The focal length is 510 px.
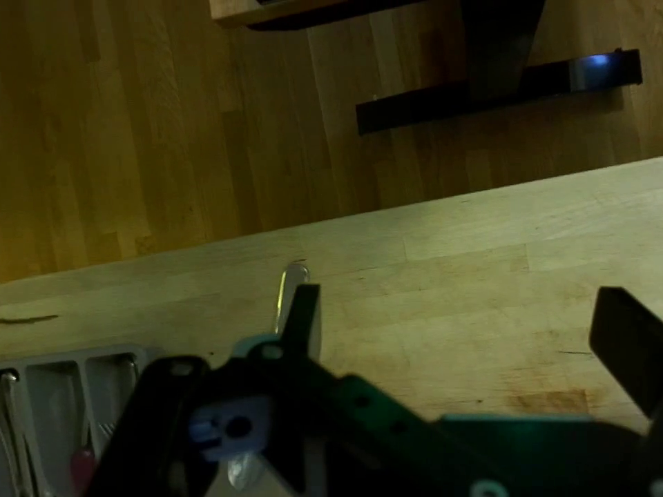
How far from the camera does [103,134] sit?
5.055 feet

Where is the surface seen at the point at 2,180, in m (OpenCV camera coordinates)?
(-1.031, -0.214, 1.653)

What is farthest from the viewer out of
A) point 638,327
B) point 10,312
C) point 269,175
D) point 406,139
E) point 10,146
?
point 10,146

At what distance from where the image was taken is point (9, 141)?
1.638 m

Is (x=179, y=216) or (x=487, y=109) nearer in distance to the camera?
(x=487, y=109)

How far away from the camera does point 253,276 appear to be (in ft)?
1.433

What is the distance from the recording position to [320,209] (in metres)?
1.358

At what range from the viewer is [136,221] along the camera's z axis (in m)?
1.521

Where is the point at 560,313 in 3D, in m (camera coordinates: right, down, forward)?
(0.172, 0.049, 0.372)

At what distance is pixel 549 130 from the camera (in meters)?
1.182

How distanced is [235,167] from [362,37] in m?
0.485

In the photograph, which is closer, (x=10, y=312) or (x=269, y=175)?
(x=10, y=312)

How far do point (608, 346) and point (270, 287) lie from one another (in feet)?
1.040

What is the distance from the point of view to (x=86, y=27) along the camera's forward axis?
1544 mm

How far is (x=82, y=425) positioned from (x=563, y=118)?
1.143 metres

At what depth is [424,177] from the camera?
1.274 m

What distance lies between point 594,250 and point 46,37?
5.693 ft

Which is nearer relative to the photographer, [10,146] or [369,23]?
[369,23]

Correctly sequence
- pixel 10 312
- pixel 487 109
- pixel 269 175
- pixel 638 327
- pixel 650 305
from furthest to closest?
pixel 269 175 > pixel 487 109 > pixel 10 312 > pixel 650 305 > pixel 638 327

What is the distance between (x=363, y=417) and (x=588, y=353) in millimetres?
340

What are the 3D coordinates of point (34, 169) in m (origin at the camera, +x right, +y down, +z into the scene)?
(-0.911, -0.244, 1.616)

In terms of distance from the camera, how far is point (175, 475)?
8.2 centimetres

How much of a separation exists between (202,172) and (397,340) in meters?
1.162
